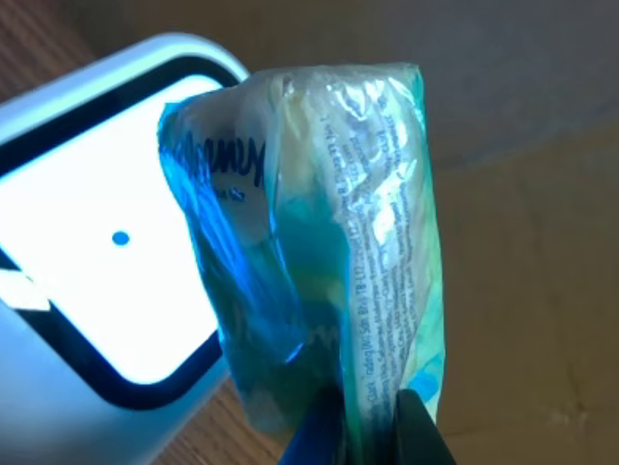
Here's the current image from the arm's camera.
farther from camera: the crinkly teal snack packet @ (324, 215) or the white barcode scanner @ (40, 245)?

the white barcode scanner

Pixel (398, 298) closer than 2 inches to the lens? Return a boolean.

false

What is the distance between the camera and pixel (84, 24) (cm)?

23.9 centimetres

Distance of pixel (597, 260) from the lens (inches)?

7.8 inches

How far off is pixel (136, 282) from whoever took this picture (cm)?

13.6 centimetres

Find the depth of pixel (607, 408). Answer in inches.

9.1 inches

